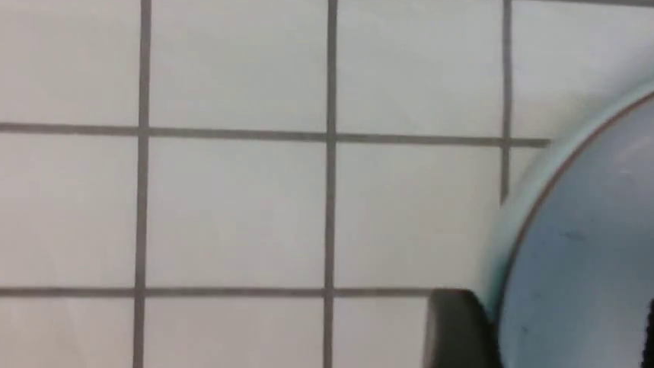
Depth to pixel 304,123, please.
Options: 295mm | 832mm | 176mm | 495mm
176mm
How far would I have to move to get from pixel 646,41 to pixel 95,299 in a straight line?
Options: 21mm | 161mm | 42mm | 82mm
161mm
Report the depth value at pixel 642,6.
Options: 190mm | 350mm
190mm
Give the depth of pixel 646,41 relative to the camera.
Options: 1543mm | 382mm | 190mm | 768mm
190mm
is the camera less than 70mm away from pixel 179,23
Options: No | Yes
No
